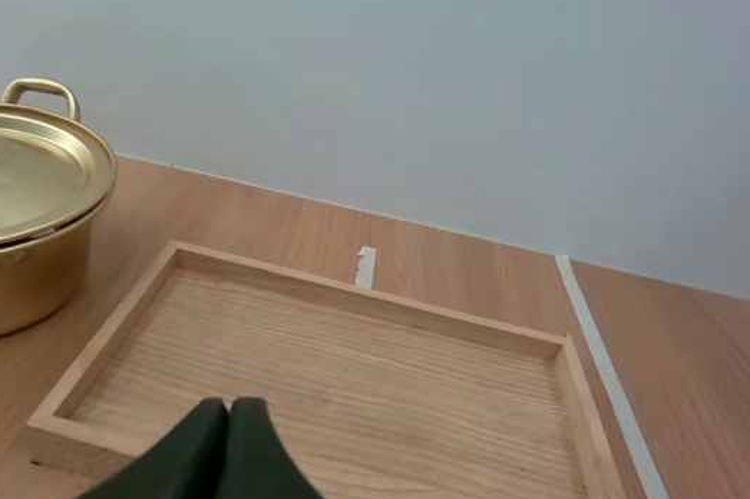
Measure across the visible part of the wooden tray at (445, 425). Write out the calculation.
True size ~ 26.0 cm
Opposite edges: (85, 348), (621, 491)
Size in pixels = sqrt((621 - 85)**2 + (491 - 348)**2) = 555 px
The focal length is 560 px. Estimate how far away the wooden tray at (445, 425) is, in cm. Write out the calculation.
Distance from the camera = focal length * true size / size in pixels = 560 * 26.0 / 555 = 26.2 cm
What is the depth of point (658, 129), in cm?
40.6
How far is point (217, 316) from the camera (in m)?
0.33
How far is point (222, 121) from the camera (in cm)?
47.0
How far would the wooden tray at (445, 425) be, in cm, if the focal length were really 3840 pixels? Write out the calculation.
Distance from the camera = focal length * true size / size in pixels = 3840 * 26.0 / 555 = 179.9 cm
